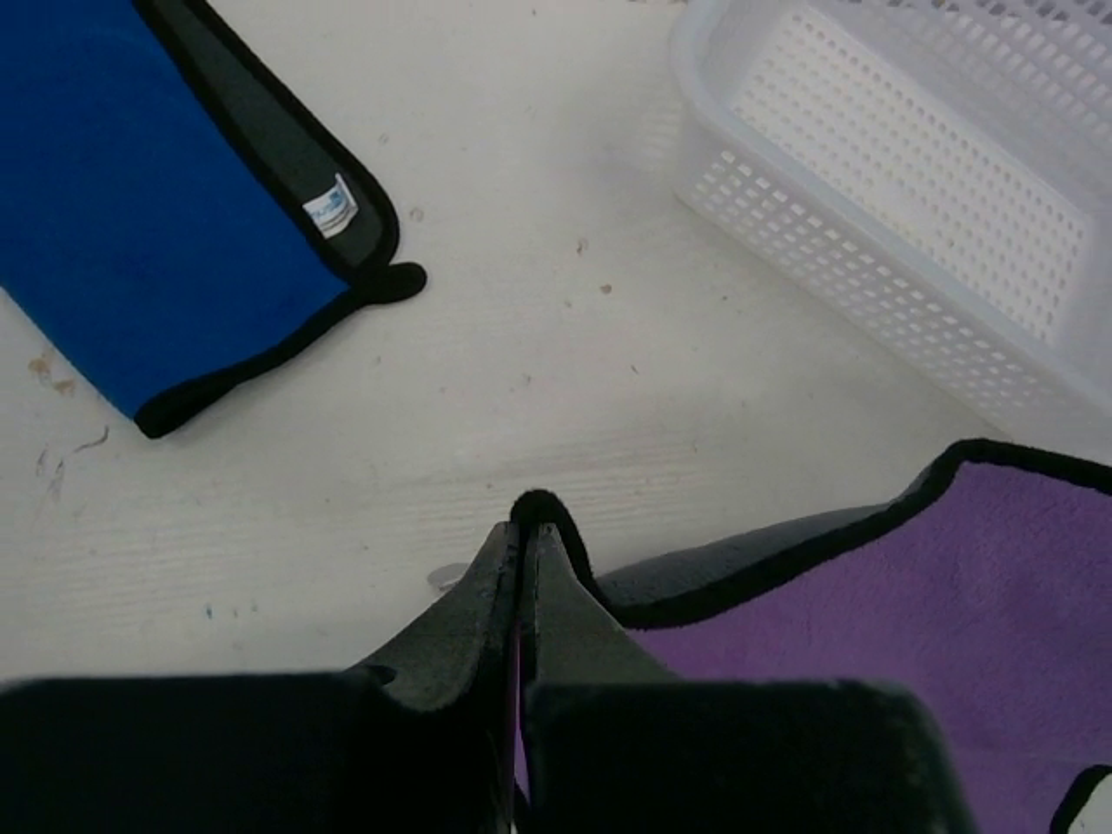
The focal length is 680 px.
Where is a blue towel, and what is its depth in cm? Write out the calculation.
Pixel: (195, 230)
Edges: (29, 316), (282, 86)
Apparent size = √((282 − 29)² + (316 − 86)²) = 342 px
Physical size ≈ 16.3 cm
Depth = focal length × physical size / apparent size = 680 × 16.3 / 342 = 32.4 cm
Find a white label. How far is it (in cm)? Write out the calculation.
Pixel: (334, 209)
Edges: (313, 221), (351, 194)
Apparent size = √((351 − 313)² + (221 − 194)²) = 47 px
Physical size ≈ 2.4 cm
Depth = focal length × physical size / apparent size = 680 × 2.4 / 47 = 34.7 cm
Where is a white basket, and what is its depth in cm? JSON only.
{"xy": [909, 152], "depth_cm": 44.6}
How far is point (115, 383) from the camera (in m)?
0.281
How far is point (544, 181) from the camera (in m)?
0.377
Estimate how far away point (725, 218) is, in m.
0.373
